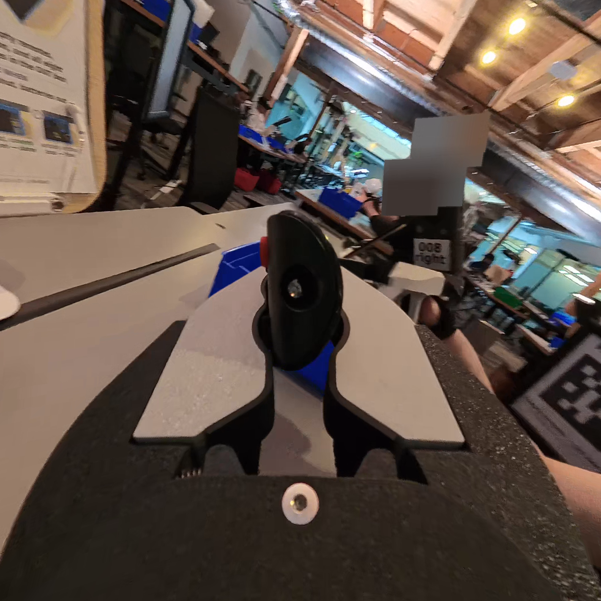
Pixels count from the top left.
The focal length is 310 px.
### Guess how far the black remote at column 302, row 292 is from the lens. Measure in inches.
3.3 inches.

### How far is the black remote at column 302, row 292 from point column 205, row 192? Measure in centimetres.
I get 149.3 centimetres.

